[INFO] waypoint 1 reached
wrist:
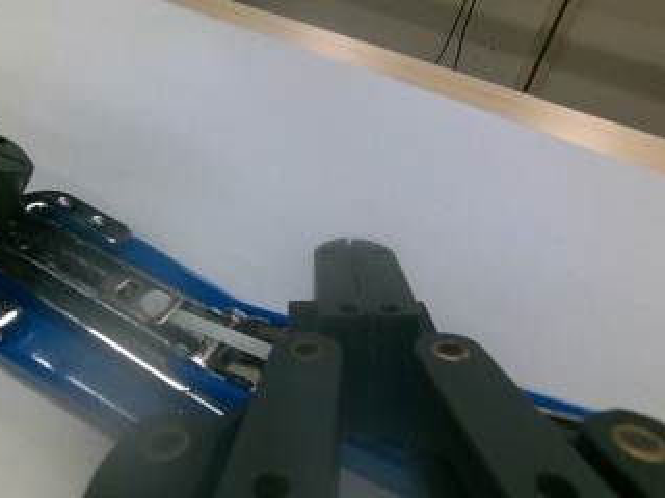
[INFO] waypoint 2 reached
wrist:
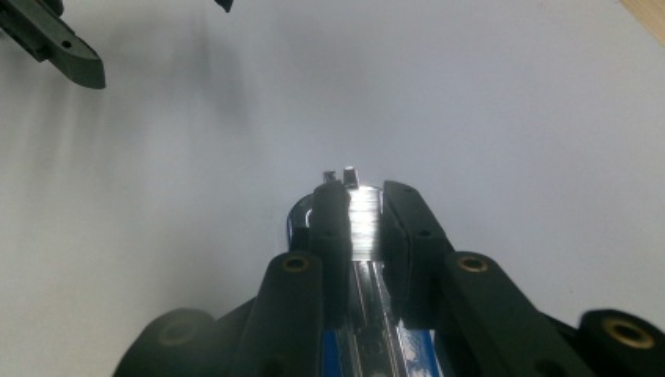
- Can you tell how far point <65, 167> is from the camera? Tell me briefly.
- About 0.210 meters from the camera.
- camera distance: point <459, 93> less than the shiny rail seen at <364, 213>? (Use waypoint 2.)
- nope
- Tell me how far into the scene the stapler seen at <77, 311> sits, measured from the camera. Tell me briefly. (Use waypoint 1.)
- Approximately 0.124 meters.
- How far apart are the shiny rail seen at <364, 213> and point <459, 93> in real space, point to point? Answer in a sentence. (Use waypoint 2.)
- They're about 0.164 meters apart.
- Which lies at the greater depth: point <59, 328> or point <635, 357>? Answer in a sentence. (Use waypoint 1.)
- I think point <635, 357>.
